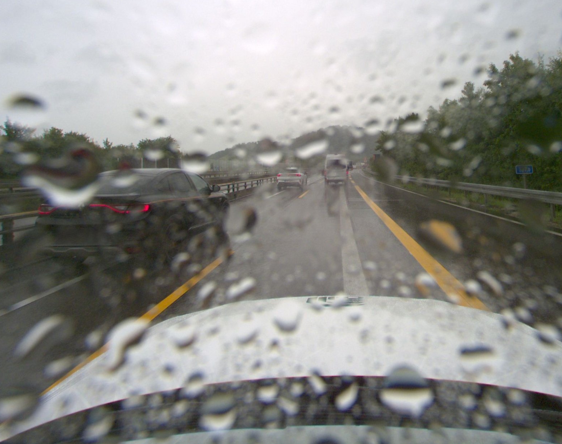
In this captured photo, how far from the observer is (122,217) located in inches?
192

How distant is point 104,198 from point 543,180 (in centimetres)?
1667

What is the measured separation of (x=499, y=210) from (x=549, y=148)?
5.61 meters

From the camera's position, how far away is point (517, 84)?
15.3 meters

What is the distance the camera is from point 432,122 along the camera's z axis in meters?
29.9

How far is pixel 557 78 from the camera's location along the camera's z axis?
12.4m

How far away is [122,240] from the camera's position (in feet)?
16.3

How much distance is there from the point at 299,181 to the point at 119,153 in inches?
2018

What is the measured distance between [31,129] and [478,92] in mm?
52221

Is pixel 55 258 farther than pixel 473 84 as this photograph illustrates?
No

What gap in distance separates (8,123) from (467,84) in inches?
2024

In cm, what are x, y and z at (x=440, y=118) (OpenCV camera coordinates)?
(1465, -922, 2911)

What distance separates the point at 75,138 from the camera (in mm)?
55793

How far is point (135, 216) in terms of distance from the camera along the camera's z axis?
16.1ft

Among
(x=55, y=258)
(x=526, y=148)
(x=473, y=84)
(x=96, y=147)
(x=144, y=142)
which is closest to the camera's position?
(x=55, y=258)

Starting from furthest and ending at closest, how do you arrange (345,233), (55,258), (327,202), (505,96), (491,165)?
(327,202) > (491,165) > (505,96) > (345,233) > (55,258)

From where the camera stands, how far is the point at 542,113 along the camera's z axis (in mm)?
13376

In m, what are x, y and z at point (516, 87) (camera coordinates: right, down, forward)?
(10.88, -6.03, 13.98)

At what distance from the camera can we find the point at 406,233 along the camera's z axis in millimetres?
7759

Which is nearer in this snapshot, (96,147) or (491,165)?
(491,165)

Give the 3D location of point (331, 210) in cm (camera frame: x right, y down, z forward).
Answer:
(422, -95, 2803)

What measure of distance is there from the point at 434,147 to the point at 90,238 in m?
31.1
